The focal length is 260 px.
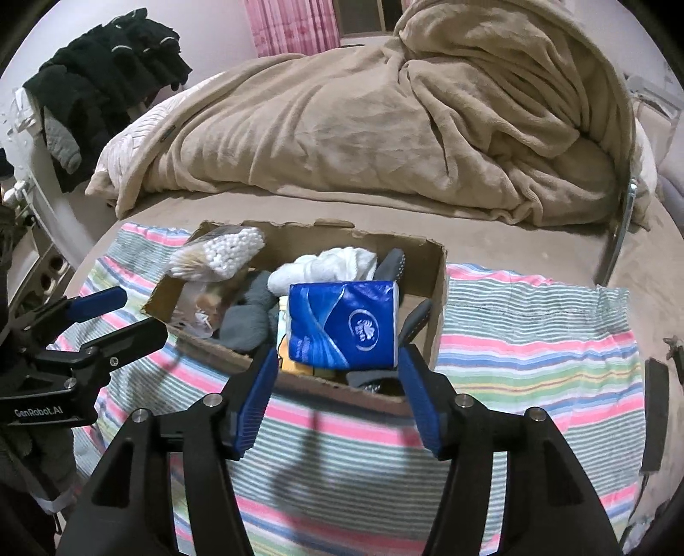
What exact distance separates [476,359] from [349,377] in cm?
11.1

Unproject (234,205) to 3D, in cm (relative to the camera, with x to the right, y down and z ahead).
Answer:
(-19.4, -14.0, 45.1)

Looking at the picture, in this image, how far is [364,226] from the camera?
36.5cm

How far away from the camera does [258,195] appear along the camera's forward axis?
45.9 centimetres

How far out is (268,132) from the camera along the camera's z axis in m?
0.370

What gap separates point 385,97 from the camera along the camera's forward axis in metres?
0.310

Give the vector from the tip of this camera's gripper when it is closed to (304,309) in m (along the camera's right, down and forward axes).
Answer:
(-0.024, -0.016, 0.047)

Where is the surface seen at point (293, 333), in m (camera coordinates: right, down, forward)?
(-0.032, 0.037, 0.179)

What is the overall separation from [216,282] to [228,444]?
18.5 cm

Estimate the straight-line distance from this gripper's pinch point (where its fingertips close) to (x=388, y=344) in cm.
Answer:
3.8

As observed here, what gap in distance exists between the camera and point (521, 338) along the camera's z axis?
20.4cm

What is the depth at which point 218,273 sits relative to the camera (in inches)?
7.73

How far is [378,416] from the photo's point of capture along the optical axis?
178mm

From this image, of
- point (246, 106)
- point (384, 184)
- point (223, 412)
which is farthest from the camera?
point (246, 106)

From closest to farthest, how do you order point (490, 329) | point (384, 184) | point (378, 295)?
point (378, 295) < point (490, 329) < point (384, 184)

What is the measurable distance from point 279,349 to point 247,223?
12.9 centimetres

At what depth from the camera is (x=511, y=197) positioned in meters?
0.308

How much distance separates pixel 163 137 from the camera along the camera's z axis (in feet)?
1.403

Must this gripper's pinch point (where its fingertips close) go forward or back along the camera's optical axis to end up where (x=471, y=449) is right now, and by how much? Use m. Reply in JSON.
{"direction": "back", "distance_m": 0.075}

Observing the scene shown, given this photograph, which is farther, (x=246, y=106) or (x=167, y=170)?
(x=167, y=170)

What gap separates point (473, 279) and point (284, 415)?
0.216 metres

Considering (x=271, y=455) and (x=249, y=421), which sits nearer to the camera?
(x=249, y=421)

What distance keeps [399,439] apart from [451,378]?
63mm

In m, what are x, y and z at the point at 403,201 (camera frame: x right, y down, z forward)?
(0.098, -0.118, 0.376)

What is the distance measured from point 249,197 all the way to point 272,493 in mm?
461

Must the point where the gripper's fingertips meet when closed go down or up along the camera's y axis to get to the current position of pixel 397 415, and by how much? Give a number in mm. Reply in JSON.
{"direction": "down", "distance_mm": 65}

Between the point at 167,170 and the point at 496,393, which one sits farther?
the point at 167,170
